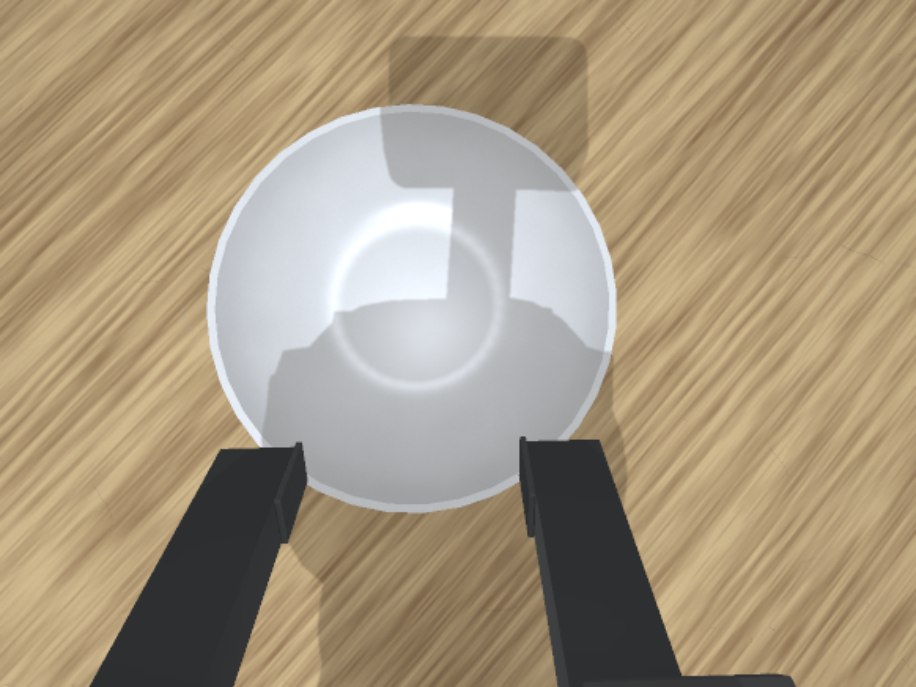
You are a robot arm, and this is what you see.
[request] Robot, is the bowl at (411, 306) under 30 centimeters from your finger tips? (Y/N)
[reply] Y.
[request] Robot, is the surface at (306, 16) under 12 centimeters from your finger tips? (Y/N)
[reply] N.
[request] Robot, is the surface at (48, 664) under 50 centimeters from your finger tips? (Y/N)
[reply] Y.
